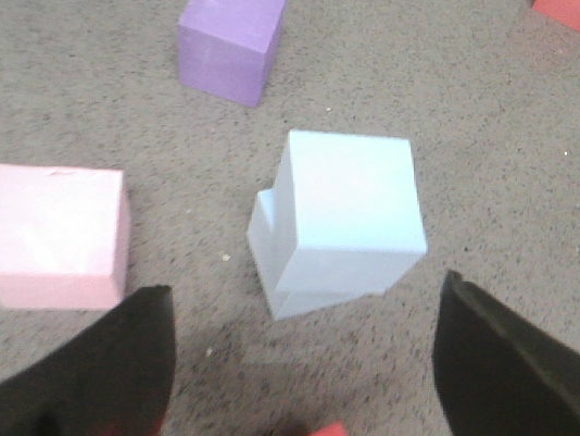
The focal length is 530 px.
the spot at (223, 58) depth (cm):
36
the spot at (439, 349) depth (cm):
11
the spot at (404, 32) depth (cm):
46
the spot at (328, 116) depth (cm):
41
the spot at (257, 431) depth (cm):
30
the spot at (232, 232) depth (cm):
35
